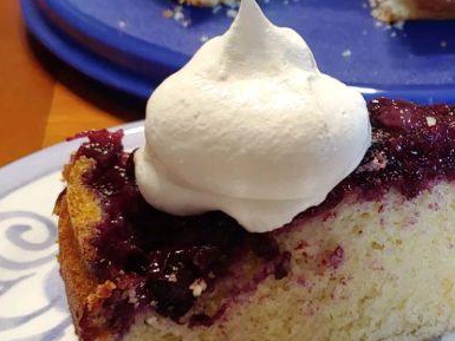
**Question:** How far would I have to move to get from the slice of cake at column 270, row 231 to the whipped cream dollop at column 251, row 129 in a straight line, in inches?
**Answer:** ~1.0 inches

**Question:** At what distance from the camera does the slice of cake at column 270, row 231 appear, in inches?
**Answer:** ~11.6 inches

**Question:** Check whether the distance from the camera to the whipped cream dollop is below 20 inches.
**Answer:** yes

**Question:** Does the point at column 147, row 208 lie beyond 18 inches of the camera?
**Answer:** no

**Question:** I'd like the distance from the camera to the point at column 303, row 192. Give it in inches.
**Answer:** ~11.4 inches

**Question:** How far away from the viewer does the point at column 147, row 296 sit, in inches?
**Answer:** ~11.3 inches

